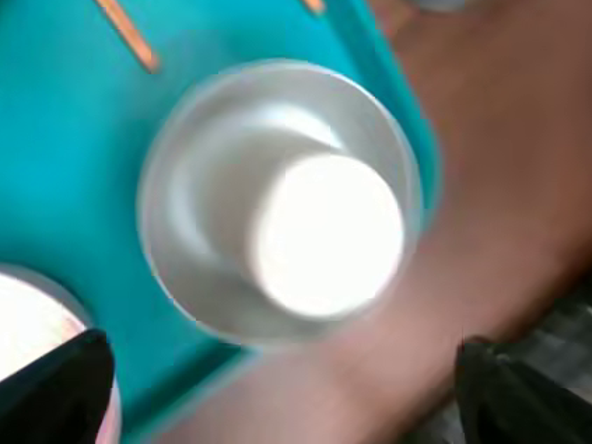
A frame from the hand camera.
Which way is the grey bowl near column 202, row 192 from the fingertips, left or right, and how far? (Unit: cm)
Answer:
3.8 to the left
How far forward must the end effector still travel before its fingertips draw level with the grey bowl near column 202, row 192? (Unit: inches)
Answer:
4.5
